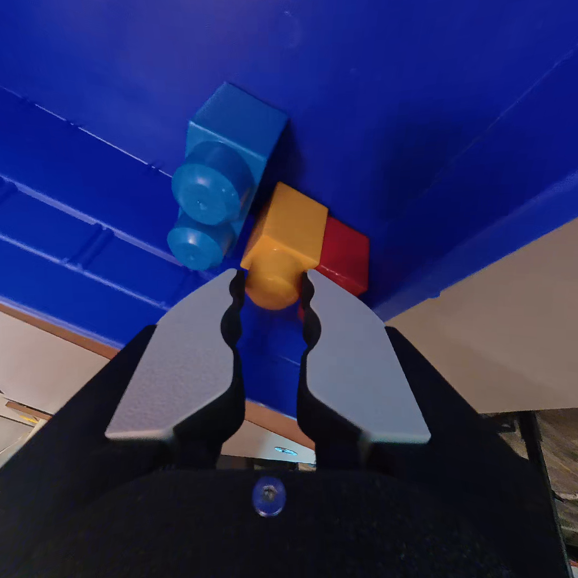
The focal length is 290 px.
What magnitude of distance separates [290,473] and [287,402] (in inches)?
3.72

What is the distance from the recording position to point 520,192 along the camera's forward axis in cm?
9.6

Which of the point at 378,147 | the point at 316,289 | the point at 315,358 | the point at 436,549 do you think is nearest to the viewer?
the point at 436,549

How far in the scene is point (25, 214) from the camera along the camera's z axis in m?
0.127

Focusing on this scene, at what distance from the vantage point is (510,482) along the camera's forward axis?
5.7 cm

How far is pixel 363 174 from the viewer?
145 mm

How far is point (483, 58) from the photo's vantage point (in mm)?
105

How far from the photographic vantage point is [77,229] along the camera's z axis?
0.443 feet

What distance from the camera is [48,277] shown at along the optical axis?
0.399 feet

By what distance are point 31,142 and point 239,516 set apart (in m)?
0.190

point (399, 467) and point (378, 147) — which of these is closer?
point (399, 467)

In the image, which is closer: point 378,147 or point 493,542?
point 493,542

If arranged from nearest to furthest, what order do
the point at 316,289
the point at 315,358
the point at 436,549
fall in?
the point at 436,549
the point at 315,358
the point at 316,289

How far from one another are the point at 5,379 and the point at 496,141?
0.921m

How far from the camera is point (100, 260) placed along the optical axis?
0.438 feet

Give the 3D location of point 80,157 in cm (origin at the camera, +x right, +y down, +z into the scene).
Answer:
(-11.1, -7.0, 15.0)

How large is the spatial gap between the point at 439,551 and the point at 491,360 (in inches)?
9.80

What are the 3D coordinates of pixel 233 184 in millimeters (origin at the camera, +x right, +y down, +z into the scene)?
(-20, -36, 101)

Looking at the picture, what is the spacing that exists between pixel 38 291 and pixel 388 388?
0.141m

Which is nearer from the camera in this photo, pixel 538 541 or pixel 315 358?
pixel 538 541

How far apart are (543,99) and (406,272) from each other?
0.071 m

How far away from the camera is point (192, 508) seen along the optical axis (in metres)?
0.045

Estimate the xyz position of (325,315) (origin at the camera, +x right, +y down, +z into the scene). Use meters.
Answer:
(0.012, 0.009, 0.098)
